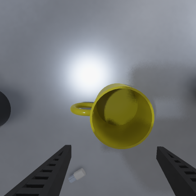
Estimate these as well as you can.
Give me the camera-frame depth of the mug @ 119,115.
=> I'd estimate 0.346 meters.
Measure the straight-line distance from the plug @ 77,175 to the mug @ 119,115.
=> That's roughly 0.150 meters.
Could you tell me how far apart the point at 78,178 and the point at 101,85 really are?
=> Best guess: 0.199 meters.
